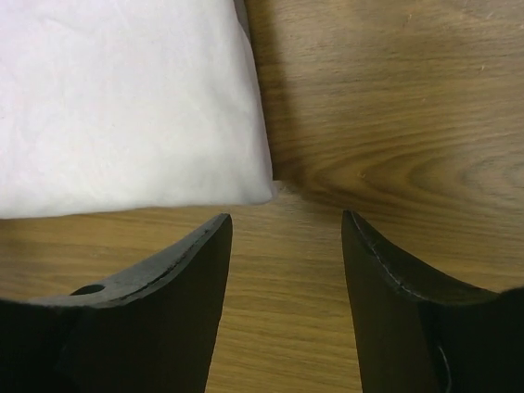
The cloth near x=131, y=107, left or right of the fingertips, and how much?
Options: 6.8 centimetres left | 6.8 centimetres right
6.8 centimetres left
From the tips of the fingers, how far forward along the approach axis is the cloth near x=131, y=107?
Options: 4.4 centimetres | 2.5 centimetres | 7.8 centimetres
4.4 centimetres
